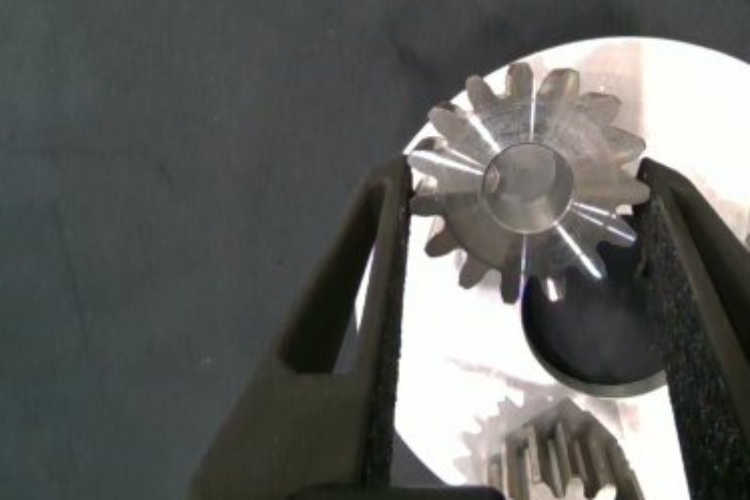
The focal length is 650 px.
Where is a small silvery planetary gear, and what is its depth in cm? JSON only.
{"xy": [528, 187], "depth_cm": 11.4}
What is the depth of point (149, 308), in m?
0.18
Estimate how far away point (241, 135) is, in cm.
17.0
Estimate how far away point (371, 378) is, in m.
0.07
